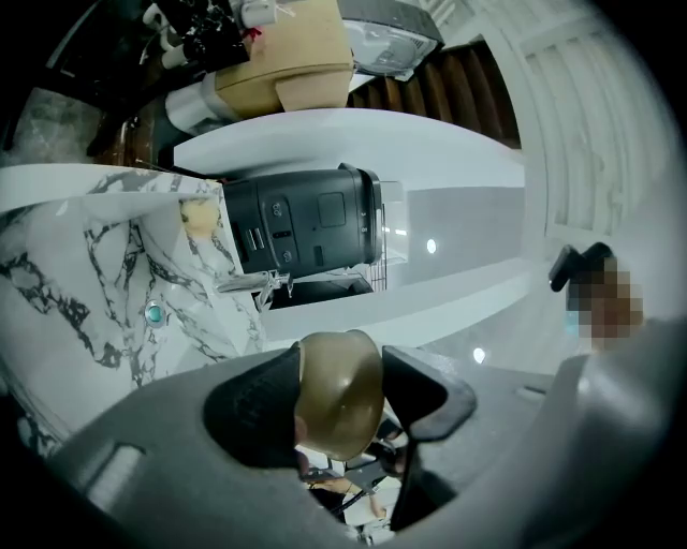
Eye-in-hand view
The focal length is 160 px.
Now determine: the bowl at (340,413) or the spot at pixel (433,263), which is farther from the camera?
I'd go with the spot at pixel (433,263).
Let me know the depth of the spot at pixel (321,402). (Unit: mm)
92 mm.
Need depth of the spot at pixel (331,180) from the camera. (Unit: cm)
The spot at pixel (331,180) sits about 69.8 cm away.
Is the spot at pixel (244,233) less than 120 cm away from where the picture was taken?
Yes.
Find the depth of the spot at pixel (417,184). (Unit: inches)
That's 91.7 in.
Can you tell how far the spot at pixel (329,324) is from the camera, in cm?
Depth: 60.5 cm.
